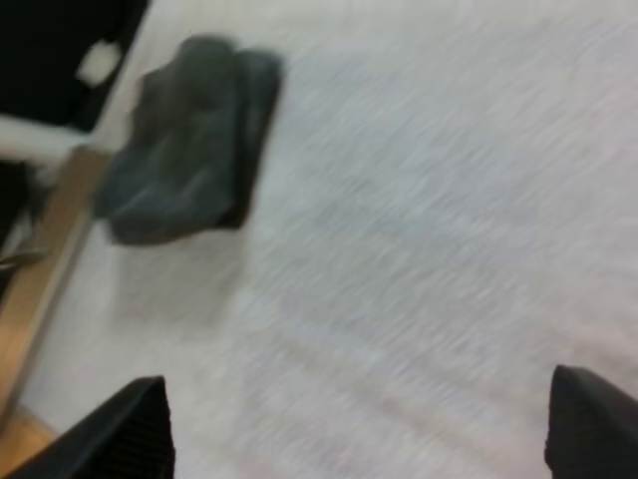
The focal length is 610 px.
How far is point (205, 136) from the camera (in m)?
0.489
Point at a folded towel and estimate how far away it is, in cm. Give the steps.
Location: (190, 140)
Opposite edges: (161, 243), (216, 35)
Apparent size = sqrt((216 - 161)^2 + (243 - 35)^2) = 215 px
Real size ≈ 18.5 cm
Depth = focal length * real size / apparent size = 610 * 18.5 / 215 = 52.5 cm
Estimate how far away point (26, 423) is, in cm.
61.4
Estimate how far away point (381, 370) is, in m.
0.386
